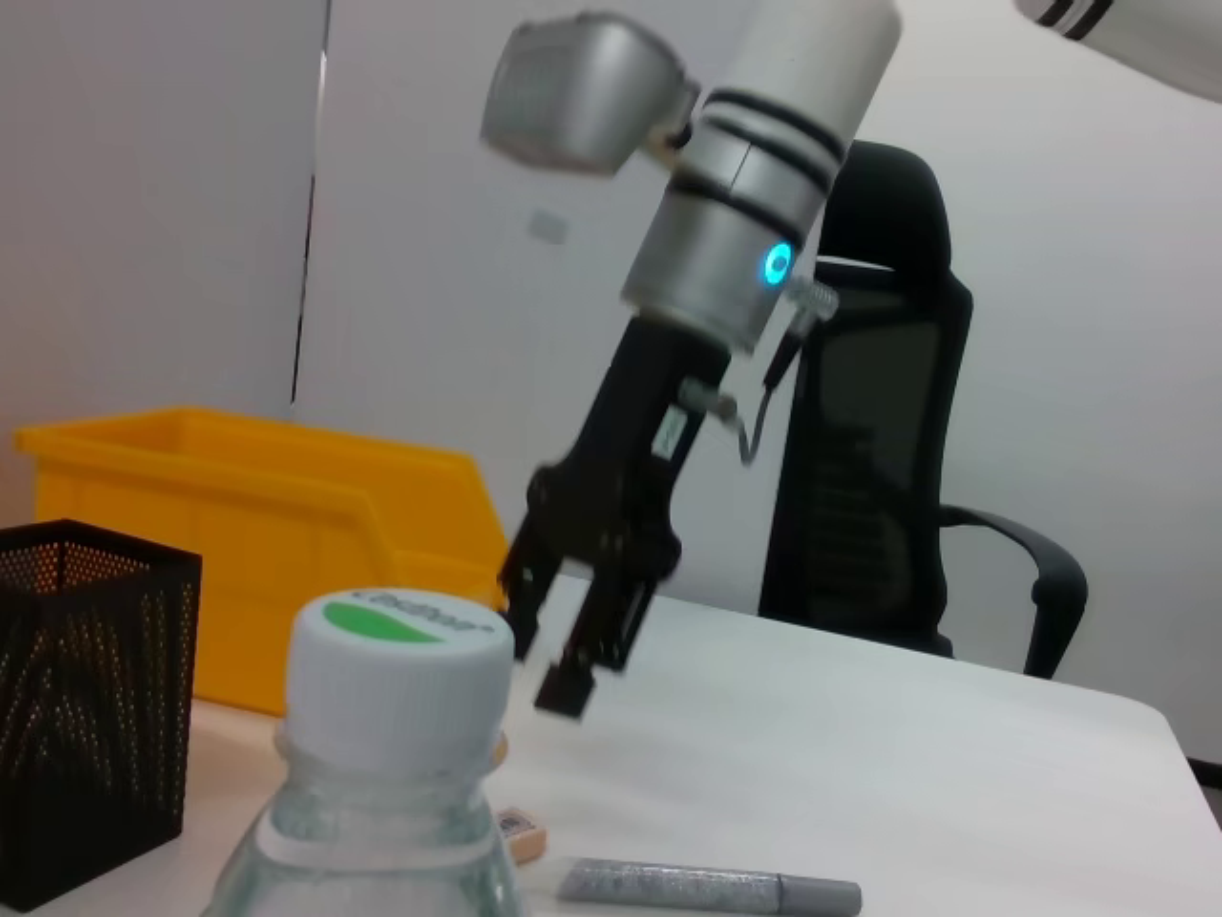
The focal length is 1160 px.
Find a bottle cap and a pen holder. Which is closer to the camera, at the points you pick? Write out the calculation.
Bottle cap: pixel (396, 669), depth ≈ 15.7 cm
Pen holder: pixel (100, 606), depth ≈ 38.4 cm
Compare the depths: 15.7 < 38.4
Closer to the camera: bottle cap
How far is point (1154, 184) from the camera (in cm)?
230.1
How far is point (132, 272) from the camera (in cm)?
70.7
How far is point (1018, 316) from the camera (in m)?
2.383
